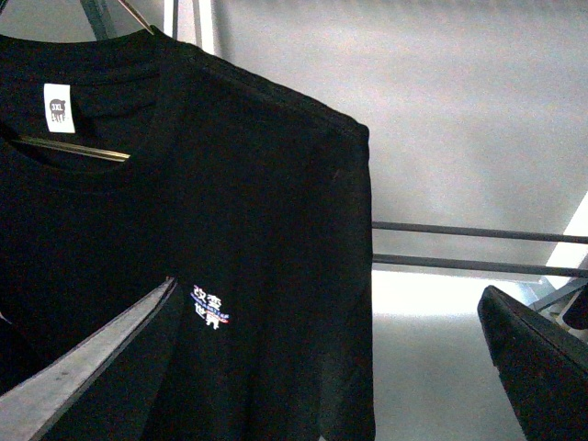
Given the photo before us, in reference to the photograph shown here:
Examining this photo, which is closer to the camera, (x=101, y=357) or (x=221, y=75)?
(x=101, y=357)

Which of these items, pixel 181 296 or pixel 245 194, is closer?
pixel 181 296

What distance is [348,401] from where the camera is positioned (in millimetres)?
276

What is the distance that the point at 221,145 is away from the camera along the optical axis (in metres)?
0.234

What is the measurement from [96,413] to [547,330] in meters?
0.094

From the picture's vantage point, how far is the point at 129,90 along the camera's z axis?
240 millimetres

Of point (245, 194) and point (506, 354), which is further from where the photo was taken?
point (245, 194)

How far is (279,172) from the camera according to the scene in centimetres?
23.7

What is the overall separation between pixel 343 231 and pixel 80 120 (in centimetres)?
19.6

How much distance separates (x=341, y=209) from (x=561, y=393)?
0.166m

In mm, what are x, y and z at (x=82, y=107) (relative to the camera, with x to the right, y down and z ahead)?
(-145, -81, 248)

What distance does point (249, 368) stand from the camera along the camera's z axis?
32.3 cm

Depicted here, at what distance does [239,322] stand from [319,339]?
2.85 inches

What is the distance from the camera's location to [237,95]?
8.71 inches

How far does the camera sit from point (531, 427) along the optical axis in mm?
82

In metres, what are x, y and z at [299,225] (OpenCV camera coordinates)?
(0.004, 0.000, 0.250)

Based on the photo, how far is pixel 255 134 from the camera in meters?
0.230

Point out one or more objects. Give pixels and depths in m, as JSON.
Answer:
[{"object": "black T-shirt", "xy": [231, 211], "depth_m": 0.254}, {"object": "white neck label", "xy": [60, 109], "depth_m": 0.247}]
